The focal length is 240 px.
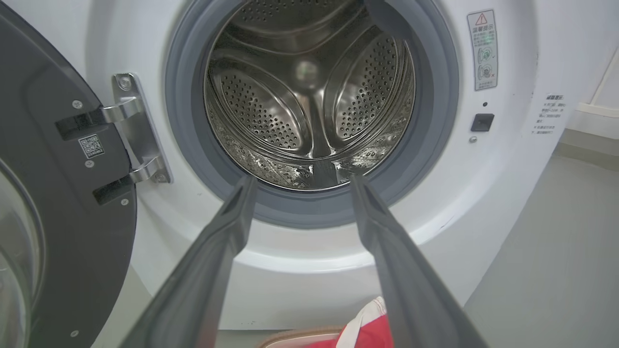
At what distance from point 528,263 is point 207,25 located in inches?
36.88

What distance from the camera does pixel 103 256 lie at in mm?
260

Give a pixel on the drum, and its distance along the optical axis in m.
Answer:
(310,96), 0.645 m

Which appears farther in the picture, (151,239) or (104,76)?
(151,239)

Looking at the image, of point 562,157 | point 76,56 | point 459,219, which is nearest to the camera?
point 76,56

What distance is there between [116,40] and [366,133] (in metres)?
0.588

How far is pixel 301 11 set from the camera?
54.3 centimetres

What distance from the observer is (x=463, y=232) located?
1.155 ft

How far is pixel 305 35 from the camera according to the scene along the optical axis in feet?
1.864

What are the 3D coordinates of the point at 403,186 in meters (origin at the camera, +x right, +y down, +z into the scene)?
(0.132, 0.027, 0.331)

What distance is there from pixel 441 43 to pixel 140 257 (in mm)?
514

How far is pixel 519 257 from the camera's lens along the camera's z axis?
26.28 inches

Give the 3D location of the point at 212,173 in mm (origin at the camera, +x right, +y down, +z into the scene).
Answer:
(-132, 8, 324)

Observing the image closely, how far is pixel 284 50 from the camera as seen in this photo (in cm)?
58.5

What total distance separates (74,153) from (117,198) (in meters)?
0.065

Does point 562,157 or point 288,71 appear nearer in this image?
point 288,71

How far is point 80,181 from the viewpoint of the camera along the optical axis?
0.227 meters

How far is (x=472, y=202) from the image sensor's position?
32.4 centimetres
